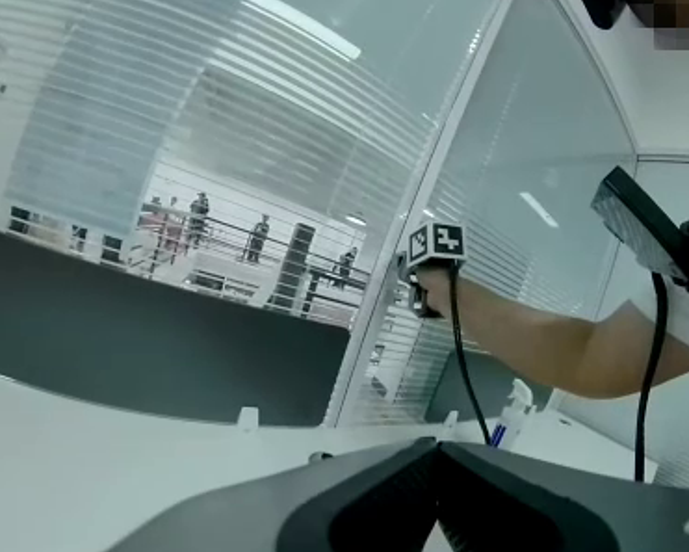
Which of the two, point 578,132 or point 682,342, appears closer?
point 682,342

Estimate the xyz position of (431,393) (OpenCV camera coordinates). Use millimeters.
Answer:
(236, 337, 730)

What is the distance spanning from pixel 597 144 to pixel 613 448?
4.683 ft

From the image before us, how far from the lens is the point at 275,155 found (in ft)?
1.75

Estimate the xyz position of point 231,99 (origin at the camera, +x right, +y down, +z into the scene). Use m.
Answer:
(-0.219, -0.315, 0.486)

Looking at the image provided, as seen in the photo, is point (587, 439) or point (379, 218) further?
point (587, 439)

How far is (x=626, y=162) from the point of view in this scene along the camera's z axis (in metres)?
1.00

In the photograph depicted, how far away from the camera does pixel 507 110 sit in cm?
68.1

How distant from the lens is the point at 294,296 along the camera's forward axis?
57.6cm

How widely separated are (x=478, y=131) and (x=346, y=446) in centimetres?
85.7

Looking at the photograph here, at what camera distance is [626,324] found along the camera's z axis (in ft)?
0.62

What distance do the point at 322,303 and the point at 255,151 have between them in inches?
12.53

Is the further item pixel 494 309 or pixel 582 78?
pixel 582 78

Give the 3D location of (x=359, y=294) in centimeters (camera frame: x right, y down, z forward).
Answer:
(3.1, 4.0, 62.3)

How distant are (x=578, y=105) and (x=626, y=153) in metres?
0.67

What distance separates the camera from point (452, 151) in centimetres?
64.6

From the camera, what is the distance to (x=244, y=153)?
0.51 meters

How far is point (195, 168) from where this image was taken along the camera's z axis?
19.18 inches

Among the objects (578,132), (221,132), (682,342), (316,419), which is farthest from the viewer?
(578,132)

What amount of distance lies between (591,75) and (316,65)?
1.25 metres

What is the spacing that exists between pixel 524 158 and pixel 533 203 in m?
0.15

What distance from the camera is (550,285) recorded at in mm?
872

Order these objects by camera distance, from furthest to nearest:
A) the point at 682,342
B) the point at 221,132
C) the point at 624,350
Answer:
the point at 221,132 → the point at 624,350 → the point at 682,342
